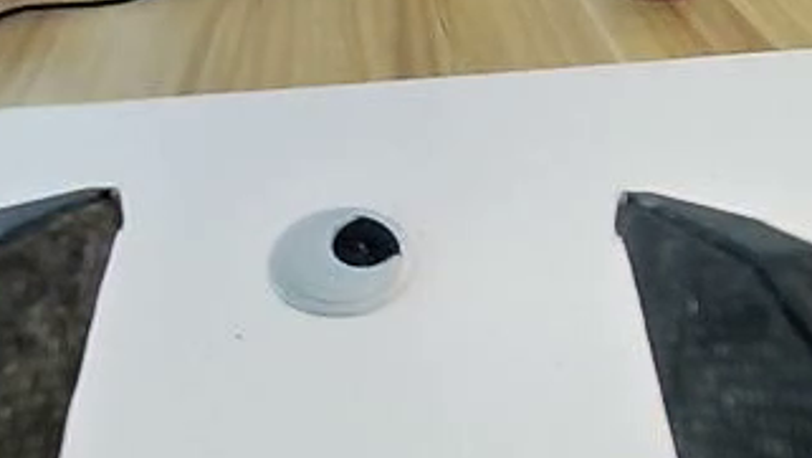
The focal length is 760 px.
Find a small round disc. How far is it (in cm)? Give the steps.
Pixel: (342, 259)
Edges: (271, 261), (406, 261)
Size in the image = 406 - 271 = 135 px
Physical size ≈ 5.5 cm
Distance from the camera = focal length · physical size / size in the image = 760 · 5.5 / 135 = 31.0 cm
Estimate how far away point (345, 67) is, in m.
0.457
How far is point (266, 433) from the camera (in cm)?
25.7
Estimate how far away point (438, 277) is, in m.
0.303
